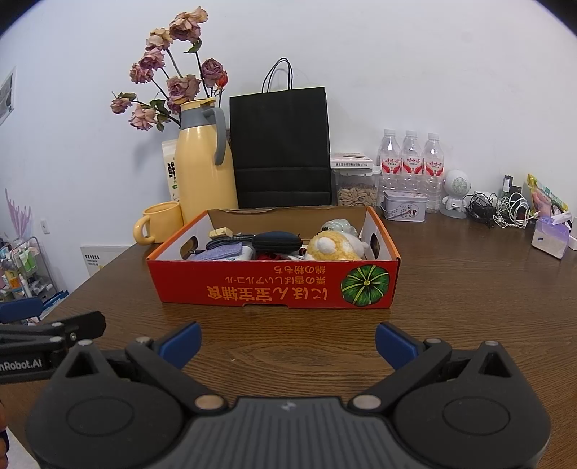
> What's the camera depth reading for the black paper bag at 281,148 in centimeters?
Close to 63 cm.
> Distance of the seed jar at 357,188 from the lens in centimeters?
It's 62 cm away.
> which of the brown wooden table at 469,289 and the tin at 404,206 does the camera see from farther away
The tin, by depth.
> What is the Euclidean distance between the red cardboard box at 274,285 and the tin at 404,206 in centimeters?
Somewhere around 44 cm.
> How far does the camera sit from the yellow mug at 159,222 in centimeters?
Around 56 cm.
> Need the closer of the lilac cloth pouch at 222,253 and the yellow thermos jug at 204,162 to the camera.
It's the lilac cloth pouch.
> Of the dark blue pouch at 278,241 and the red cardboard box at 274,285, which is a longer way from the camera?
I think the dark blue pouch.
